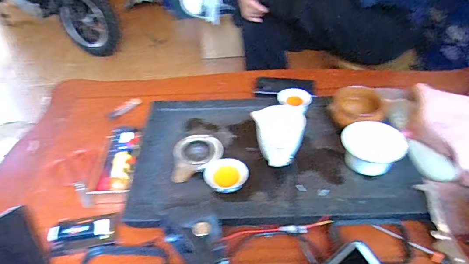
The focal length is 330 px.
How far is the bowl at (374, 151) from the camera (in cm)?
54.9
